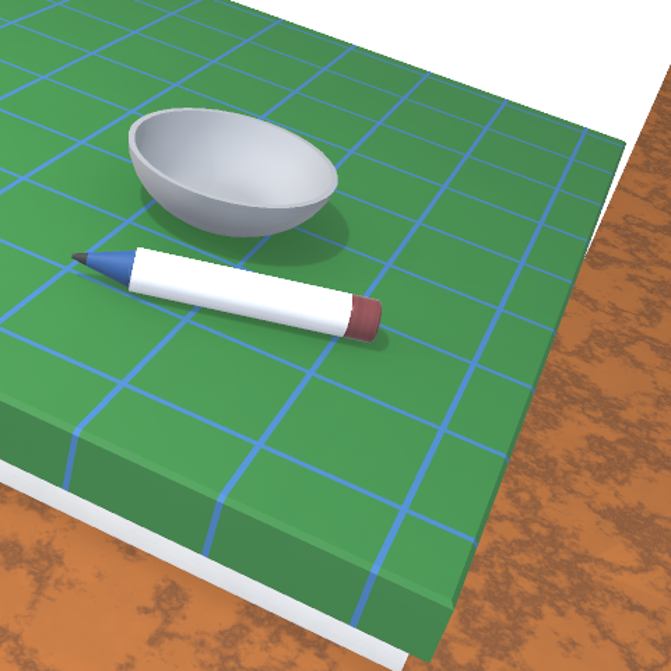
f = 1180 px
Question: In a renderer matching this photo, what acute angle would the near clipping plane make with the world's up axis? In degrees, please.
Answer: 31

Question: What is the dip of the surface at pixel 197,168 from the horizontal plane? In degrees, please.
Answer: 33

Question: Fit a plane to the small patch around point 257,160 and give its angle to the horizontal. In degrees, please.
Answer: 51

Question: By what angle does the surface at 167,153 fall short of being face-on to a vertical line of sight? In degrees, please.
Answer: 49

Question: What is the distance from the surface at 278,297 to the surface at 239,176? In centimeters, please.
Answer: 12.8

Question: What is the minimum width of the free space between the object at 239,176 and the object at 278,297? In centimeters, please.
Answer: 3.2

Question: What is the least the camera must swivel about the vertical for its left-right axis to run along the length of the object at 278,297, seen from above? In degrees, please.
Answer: 1

